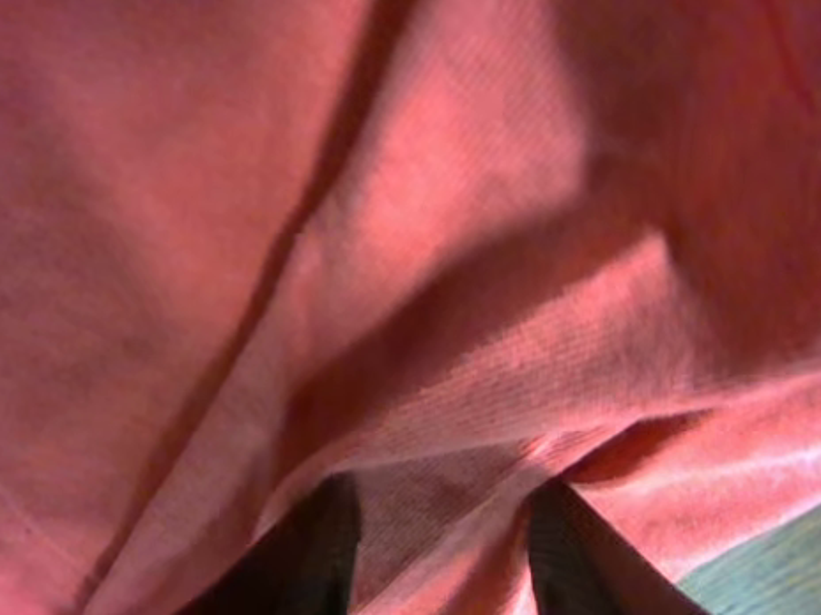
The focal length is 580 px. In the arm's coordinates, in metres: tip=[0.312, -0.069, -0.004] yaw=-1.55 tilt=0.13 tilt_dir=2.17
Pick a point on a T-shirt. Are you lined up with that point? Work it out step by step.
T-shirt: pixel (464, 333)
Going straight down, the gripper lands at: (439, 505)
Offset right in the picture ~ 0.004 m
Offset up in the picture ~ 0.035 m
Picture right, in the arm's axes = (cos(yaw), sin(yaw)) = (cos(-1.55), sin(-1.55)) = (0.021, -1.000)
Picture up, in the arm's axes = (-sin(yaw), cos(yaw)) = (1.000, 0.021)
Move = offset right * picture right + offset up * picture up = 0.004 * (0.021, -1.000) + 0.035 * (1.000, 0.021) = (0.035, -0.003) m
Target = tip + move = (0.312, -0.069) + (0.035, -0.003) = (0.347, -0.072) m
Distance to move = sqrt(0.035**2 + (-0.003)**2) = 0.035 m
Lined up (within 0.02 m)? 0.035 >= 0.02, so no
